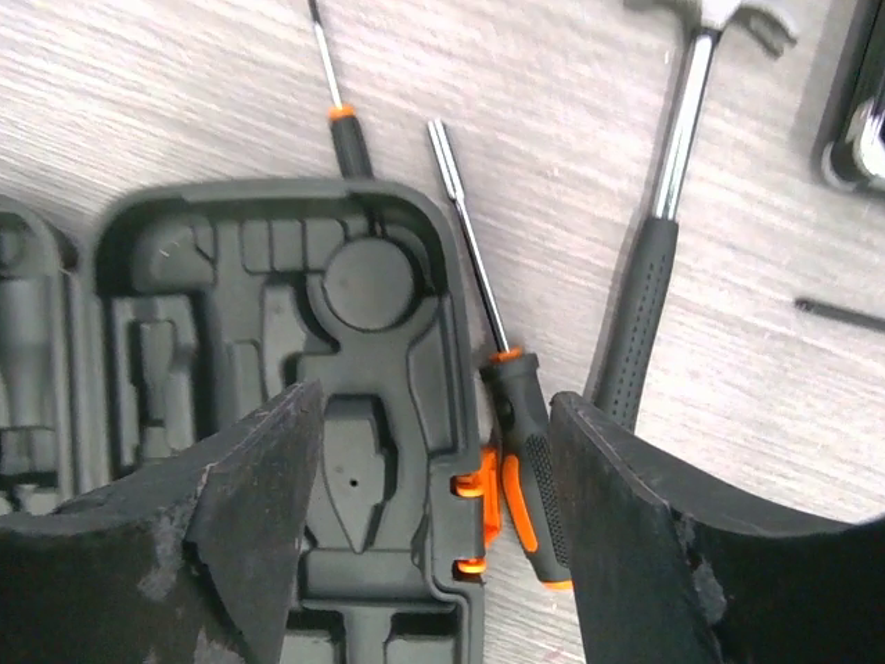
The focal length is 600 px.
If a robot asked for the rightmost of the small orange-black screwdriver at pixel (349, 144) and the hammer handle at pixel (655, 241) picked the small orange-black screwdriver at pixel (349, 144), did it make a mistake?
yes
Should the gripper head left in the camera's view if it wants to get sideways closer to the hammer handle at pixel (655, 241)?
no
